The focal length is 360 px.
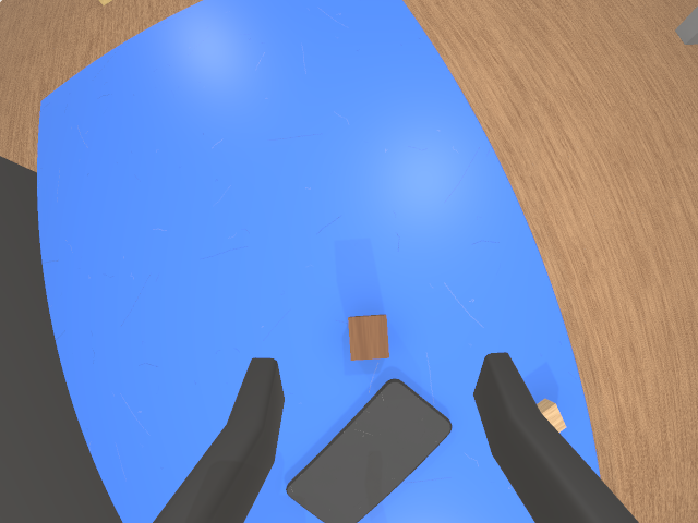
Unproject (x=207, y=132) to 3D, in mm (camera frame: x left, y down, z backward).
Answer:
(154, -141, -359)

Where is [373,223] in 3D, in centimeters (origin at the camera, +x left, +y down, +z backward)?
(-2.3, -3.5, -33.3)

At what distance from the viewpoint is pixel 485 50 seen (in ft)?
4.458

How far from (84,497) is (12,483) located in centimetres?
14.9

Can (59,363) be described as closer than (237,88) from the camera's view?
No

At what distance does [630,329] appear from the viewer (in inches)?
45.78

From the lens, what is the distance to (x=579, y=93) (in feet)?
4.286

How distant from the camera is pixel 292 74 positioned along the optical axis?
0.361 meters

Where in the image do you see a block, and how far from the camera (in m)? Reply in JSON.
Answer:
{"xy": [369, 337], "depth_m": 0.283}

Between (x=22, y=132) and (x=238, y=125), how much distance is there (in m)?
2.359

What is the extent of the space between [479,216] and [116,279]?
388 millimetres

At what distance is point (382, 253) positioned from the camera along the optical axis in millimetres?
329

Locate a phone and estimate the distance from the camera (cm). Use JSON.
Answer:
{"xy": [370, 455], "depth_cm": 29.8}

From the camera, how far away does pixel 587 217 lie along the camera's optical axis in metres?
1.236

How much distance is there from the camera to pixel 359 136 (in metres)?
0.346

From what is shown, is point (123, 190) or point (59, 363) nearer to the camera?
point (123, 190)

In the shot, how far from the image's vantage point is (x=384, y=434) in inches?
11.80

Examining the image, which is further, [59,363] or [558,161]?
[558,161]

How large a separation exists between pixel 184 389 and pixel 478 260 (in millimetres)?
314
